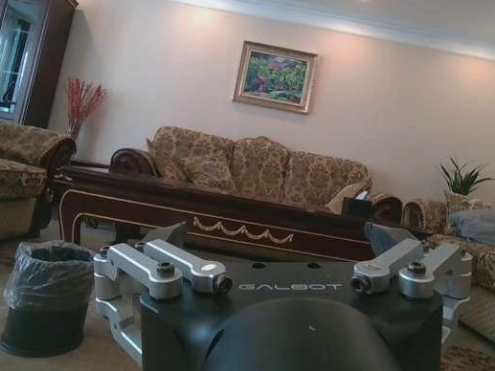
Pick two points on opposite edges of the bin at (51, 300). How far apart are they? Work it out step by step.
Physical size ≈ 22.4 cm
Endpoints: (4, 292), (87, 307)
Size in pixels = sqrt((87 - 4)^2 + (307 - 292)^2) = 84 px
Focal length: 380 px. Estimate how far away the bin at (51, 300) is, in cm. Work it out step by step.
Distance = focal length * physical size / size in pixels = 380 * 22.4 / 84 = 101.3 cm
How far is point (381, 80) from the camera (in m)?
3.841
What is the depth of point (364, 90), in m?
3.824
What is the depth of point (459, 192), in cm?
344.4
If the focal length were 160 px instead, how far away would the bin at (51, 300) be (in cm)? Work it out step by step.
Distance = focal length * physical size / size in pixels = 160 * 22.4 / 84 = 42.7 cm
